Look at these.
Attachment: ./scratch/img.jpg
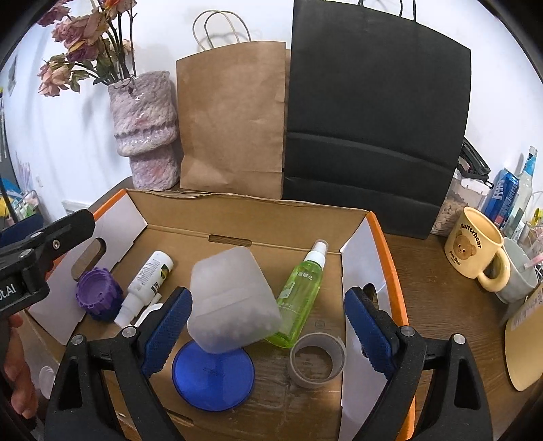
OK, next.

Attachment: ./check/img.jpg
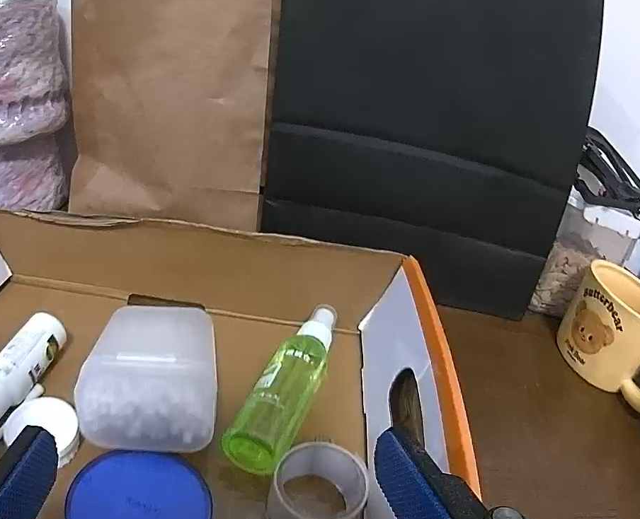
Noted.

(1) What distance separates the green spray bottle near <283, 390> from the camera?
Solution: 213 mm.
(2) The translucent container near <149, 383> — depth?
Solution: 174 mm.
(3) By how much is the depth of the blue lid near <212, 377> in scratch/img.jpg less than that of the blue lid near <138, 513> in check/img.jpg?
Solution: 24 mm.
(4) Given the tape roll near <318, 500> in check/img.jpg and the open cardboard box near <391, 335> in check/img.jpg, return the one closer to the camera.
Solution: The tape roll.
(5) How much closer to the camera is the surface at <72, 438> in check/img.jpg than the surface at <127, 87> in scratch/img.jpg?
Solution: 48 mm.
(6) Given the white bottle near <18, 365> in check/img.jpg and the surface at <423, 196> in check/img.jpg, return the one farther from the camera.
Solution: The surface at <423, 196> in check/img.jpg.
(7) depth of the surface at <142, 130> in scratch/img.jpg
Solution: 277 mm.
